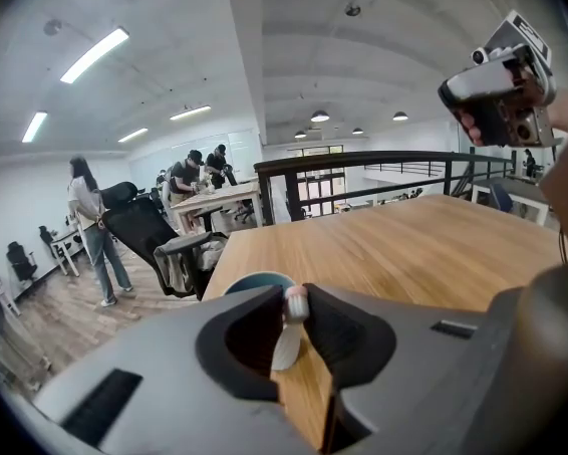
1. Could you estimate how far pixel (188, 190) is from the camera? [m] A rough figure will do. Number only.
2.2
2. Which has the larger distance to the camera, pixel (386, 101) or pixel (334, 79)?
pixel (386, 101)
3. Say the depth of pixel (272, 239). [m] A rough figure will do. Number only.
0.5
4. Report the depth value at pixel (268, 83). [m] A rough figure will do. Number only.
3.2
